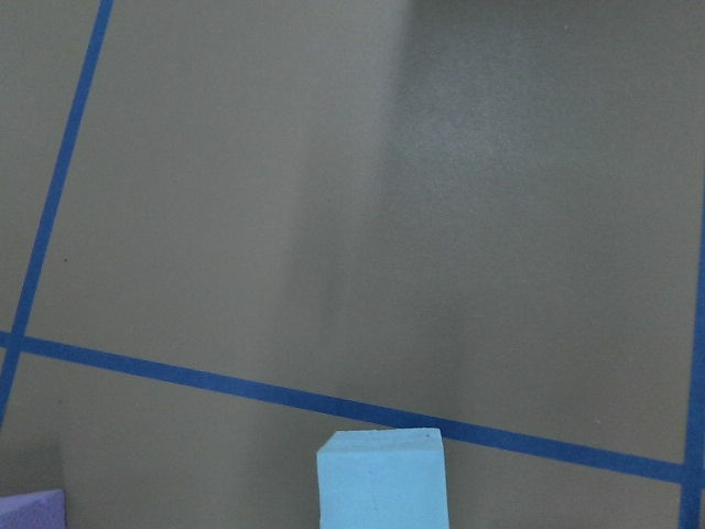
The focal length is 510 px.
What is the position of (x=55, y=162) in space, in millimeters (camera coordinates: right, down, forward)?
(-199, -67, 340)

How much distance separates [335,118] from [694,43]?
0.709 feet

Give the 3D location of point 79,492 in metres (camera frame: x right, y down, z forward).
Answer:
(-0.163, 0.137, 0.302)

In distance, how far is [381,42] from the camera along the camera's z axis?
1.059 ft

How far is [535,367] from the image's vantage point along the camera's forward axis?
0.280m

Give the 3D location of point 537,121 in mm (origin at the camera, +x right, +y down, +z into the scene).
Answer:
(109, -84, 301)

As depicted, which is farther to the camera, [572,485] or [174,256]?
[174,256]

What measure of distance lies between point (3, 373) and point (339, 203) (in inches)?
9.39

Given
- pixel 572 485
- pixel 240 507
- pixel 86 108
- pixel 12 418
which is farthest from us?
pixel 86 108

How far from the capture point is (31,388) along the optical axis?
12.47 inches

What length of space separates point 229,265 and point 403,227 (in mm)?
109

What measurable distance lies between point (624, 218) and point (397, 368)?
0.503 feet

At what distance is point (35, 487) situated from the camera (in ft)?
1.004

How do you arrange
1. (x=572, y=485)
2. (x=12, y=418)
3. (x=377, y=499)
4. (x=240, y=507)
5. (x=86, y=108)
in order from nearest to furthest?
(x=377, y=499), (x=572, y=485), (x=240, y=507), (x=12, y=418), (x=86, y=108)

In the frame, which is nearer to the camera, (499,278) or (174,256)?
(499,278)

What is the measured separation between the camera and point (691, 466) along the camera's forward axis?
26.3 cm

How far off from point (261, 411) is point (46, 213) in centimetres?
19.5

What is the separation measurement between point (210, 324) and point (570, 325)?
20.8 centimetres

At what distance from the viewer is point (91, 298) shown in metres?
0.321

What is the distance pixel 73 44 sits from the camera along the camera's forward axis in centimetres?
35.3

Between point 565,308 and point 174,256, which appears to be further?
point 174,256

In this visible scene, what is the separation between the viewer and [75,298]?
322 millimetres

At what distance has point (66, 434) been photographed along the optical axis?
12.16 inches
